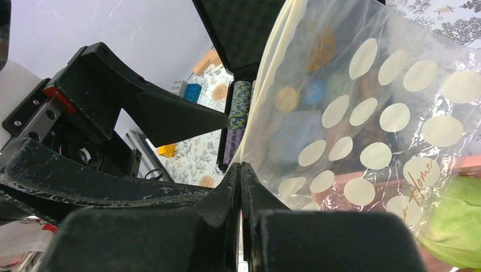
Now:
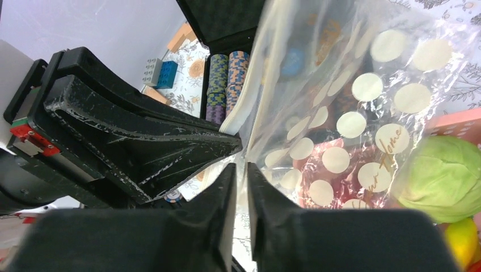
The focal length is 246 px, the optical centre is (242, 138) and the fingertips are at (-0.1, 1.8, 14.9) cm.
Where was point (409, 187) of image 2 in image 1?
[430, 227]
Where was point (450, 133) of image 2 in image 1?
[473, 174]
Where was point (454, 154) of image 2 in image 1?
[478, 197]
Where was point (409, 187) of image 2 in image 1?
[431, 227]
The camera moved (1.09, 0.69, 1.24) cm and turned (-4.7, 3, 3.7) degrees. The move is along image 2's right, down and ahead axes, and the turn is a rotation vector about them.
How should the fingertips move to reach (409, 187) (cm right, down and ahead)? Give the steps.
Match in image 1: (430, 227)
Lens distortion: small
With the camera's turn undone = (430, 227) rotated by (4.7, -3, -3.7) degrees = (411, 191)
Parallax in y = 191 - 187 = 4 px, too small to triangulate
Depth by eye: about 24.1 cm
Right of the camera: about 16.5 cm
Down from the camera: about 4.9 cm
From the fingertips = (right, down, depth) - fingertips = (16.5, 4.9, 24.1) - (-0.1, 1.8, 14.9) = (16.6, 3.1, 9.2) cm
Is that point where the fingertips would close? no
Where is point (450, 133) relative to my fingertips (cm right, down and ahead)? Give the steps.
Match in image 1: (473, 174)
Lens distortion: small
With the camera's turn undone = (473, 174) rotated by (4.7, -3, -3.7) degrees = (450, 139)
Parallax in y = 139 - 133 = 6 px, too small to triangulate
Depth by eye: about 25.9 cm
Right of the camera: about 22.2 cm
Down from the camera: about -0.6 cm
From the fingertips = (right, down, depth) - fingertips = (22.2, -0.6, 25.9) - (-0.1, 1.8, 14.9) = (22.3, -2.4, 11.0) cm
Is that point where the fingertips would close? no
